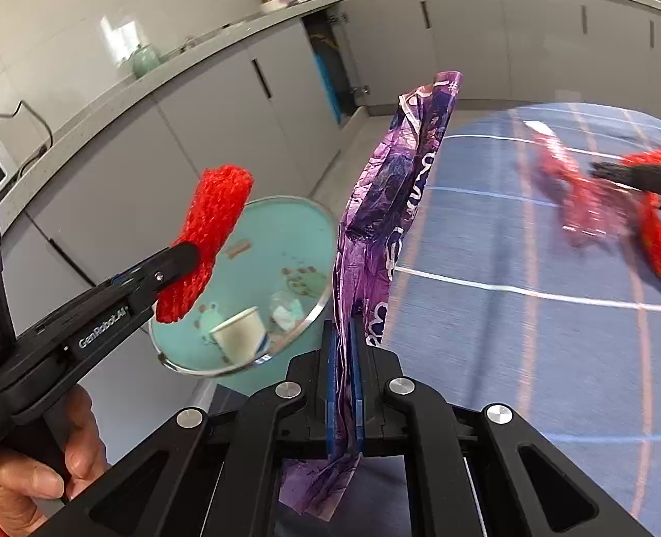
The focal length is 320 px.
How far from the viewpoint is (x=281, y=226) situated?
383 mm

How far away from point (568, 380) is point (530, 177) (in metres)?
0.184

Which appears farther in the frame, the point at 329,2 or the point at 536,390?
the point at 329,2

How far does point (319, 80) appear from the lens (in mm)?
1185

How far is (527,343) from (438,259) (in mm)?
86

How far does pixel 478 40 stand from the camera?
1.122 meters

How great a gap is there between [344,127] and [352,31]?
0.545 metres

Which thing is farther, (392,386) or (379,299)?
(379,299)

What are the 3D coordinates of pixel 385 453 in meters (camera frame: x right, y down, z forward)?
(0.013, 0.046, 0.069)

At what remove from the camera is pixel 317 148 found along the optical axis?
4.132 feet

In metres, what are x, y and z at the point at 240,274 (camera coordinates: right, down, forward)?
(-0.121, 0.009, 0.418)

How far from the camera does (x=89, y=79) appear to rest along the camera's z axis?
0.777 meters

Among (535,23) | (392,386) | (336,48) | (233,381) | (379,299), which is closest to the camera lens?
(392,386)

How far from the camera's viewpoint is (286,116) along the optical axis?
3.431ft

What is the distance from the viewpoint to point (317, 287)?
1.485 feet

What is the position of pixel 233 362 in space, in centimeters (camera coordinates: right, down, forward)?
(-11.9, 11.7, 36.9)

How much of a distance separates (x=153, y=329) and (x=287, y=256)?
0.671 ft

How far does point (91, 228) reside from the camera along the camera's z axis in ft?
1.688

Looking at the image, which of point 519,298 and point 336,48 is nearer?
point 519,298

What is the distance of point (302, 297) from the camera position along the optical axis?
0.476m

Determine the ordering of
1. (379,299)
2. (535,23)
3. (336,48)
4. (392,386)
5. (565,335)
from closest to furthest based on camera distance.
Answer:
(392,386) < (379,299) < (565,335) < (535,23) < (336,48)

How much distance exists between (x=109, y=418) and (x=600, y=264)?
90.2 centimetres

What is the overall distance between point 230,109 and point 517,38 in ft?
4.463
